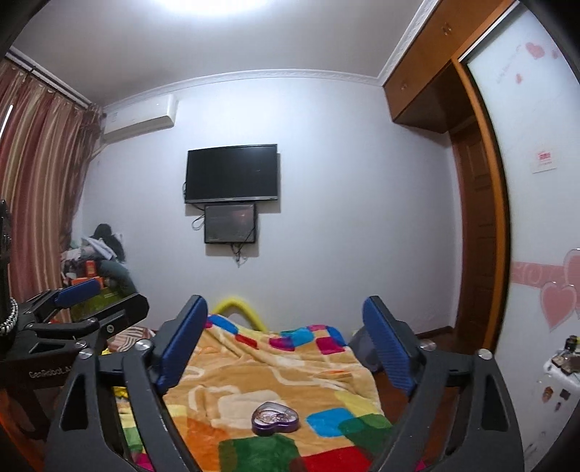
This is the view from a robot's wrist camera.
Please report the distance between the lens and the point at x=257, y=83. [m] 1.676 m
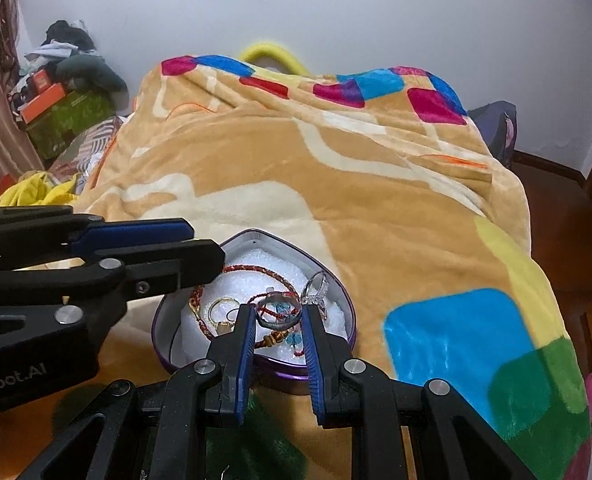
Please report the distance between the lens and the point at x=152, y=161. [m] 0.281 m
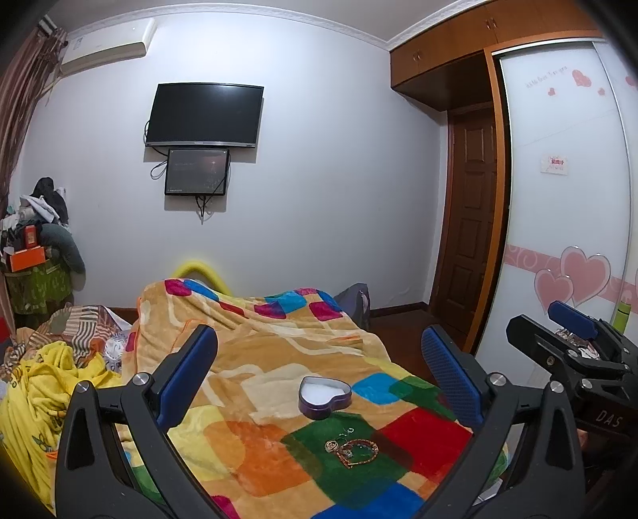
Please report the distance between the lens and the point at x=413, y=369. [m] 1.388 m
